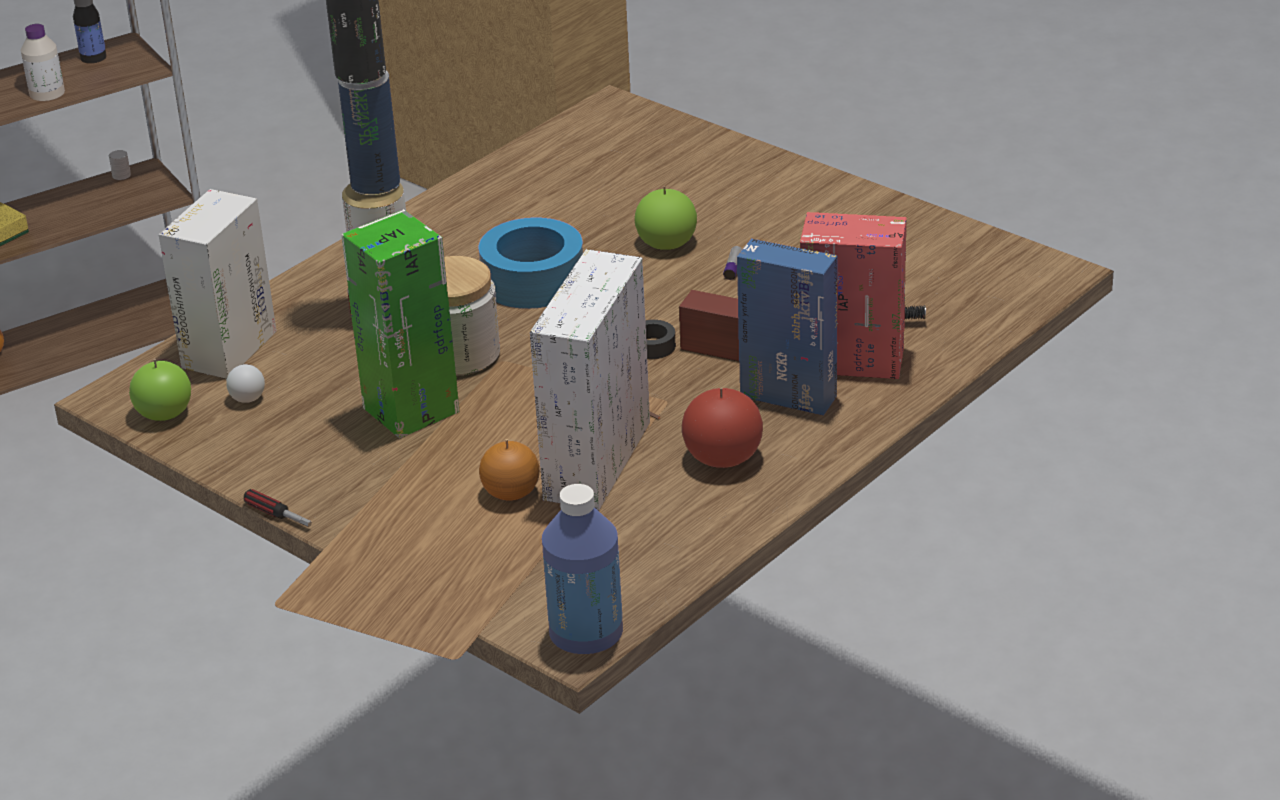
**Looking at this photo, what's the depth of the box at pixel (591,375)? [centimetres] Answer in a sentence.**
Judging by eye, the box at pixel (591,375) is 239 centimetres from the camera.

**depth from camera for the spot at (232,383)
[centimetres] Answer in a sentence.**
Seen from the camera, the spot at (232,383) lies at a depth of 264 centimetres.

**Find the depth of the bottle at pixel (582,575). [centimetres] Answer in a sentence.**
The camera sees the bottle at pixel (582,575) at a depth of 225 centimetres.

